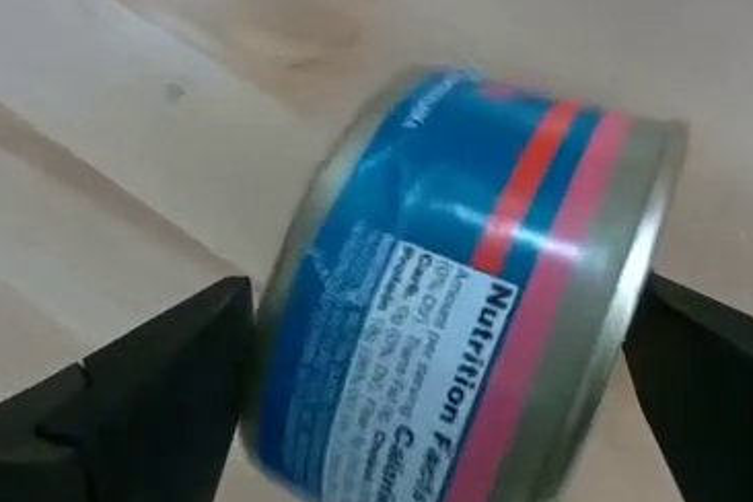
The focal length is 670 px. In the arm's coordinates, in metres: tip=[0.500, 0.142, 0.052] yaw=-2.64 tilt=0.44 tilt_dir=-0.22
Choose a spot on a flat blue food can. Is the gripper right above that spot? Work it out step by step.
Flat blue food can: at (451, 344)
Where the gripper would land: (451, 310)
Gap right in the picture ≈ 0.008 m
Gap up in the picture ≈ 0.005 m (measured parallel to the ground, though from here the point appears below the landing spot)
Picture right, in the arm's axes = (cos(yaw), sin(yaw)) = (cos(-2.64), sin(-2.64)) = (-0.877, -0.481)
Picture up, in the arm's axes = (-sin(yaw), cos(yaw)) = (0.481, -0.877)
Move = gap right × picture right + gap up × picture up = 0.008 × (-0.877, -0.481) + 0.005 × (0.481, -0.877) = (-0.005, -0.008) m
New position = tip + move = (0.500, 0.142) + (-0.005, -0.008) = (0.495, 0.134) m
Length of the move = √((-0.005)² + (-0.008)²) = 0.009 m
Lined up (within 0.02 m)? 0.009 < 0.02, so yes
